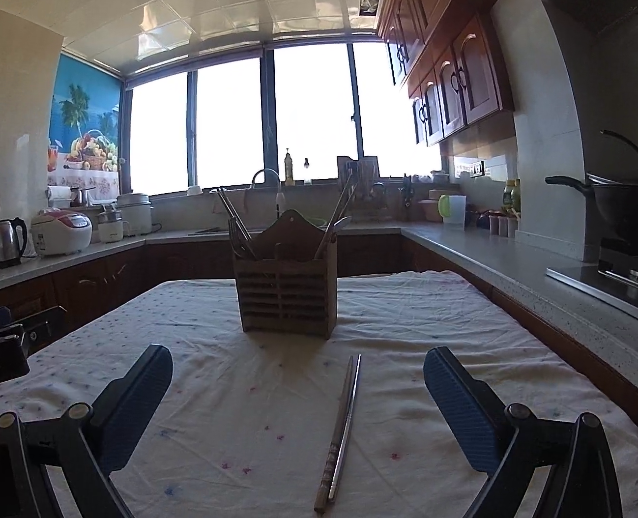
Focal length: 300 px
(1) Camera distance of the spot at pixel 488,178?
Solution: Depth: 1.46 m.
(2) Which is more close to camera, the spot at pixel 65,319 or the spot at pixel 400,135?
Solution: It looks like the spot at pixel 65,319 is nearer.
(3) Please report the distance between the lens and the spot at pixel 107,58.
Solution: About 1.61 m from the camera.
(4) Work out how far the spot at pixel 42,251 is from the camera's viewpoint.
Solution: Close to 1.00 m.
